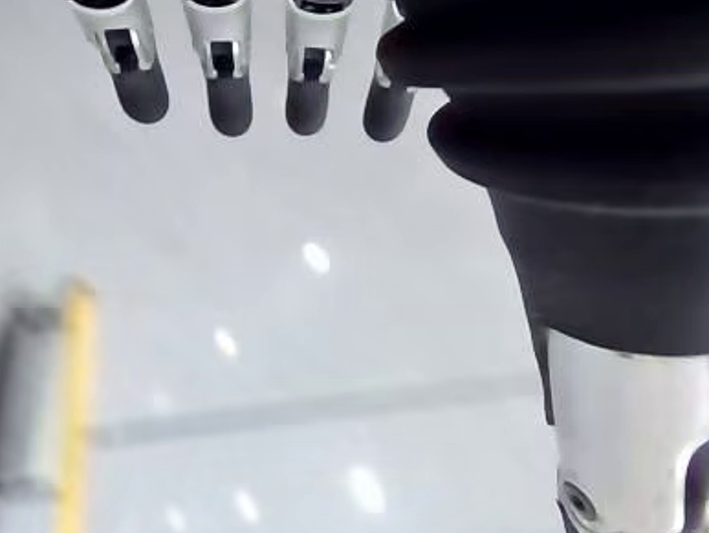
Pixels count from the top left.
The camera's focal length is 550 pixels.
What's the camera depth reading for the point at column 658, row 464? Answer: 96 millimetres
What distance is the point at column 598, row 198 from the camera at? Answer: 68 millimetres
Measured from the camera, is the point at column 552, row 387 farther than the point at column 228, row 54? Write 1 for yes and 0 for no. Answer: 0
